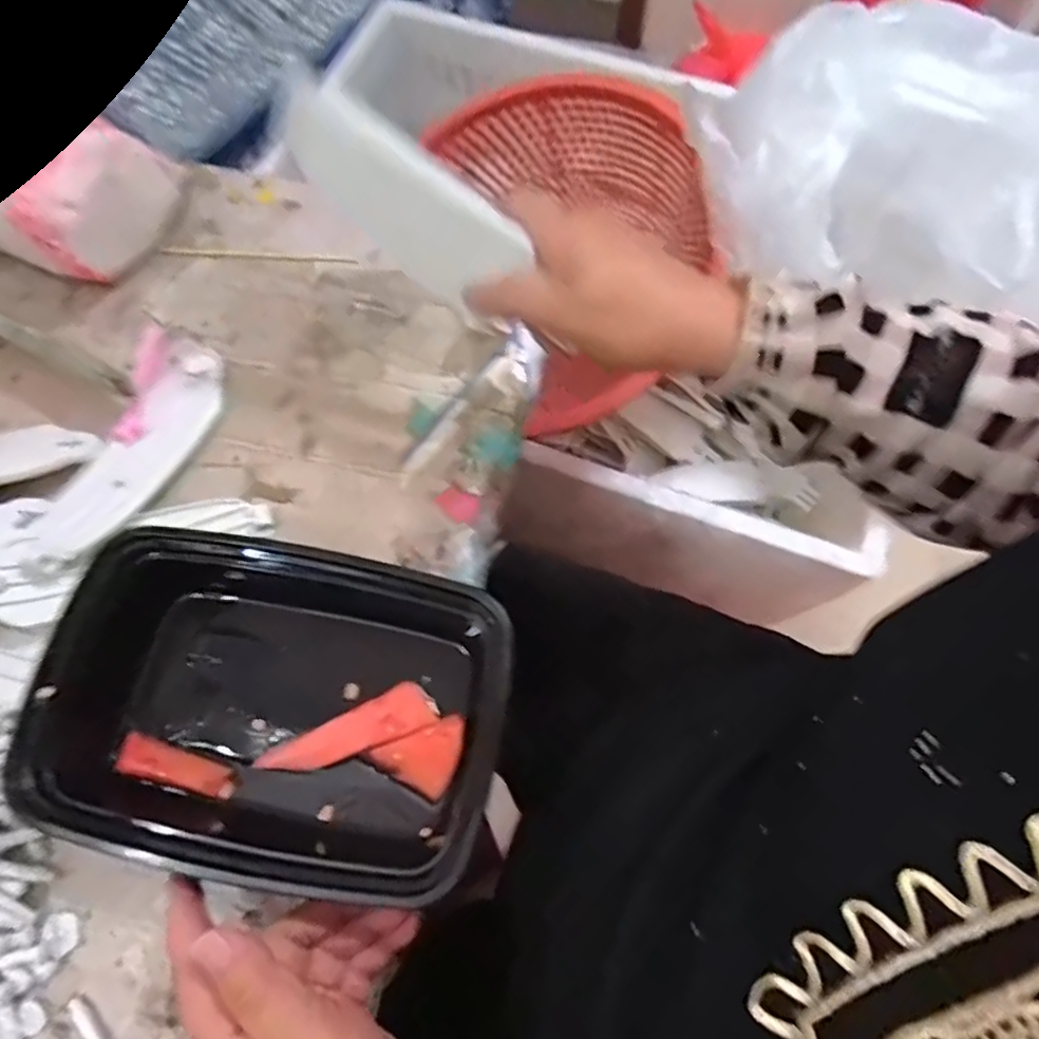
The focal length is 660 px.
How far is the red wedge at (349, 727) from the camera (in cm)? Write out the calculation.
Endpoints: (258, 769), (427, 693)
True size ≈ 9.5 cm
Apparent size = sqrt((427 - 258)^2 + (769 - 693)^2) = 185 px
Distance from the camera = focal length * true size / apparent size = 660 * 9.5 / 185 = 33.9 cm
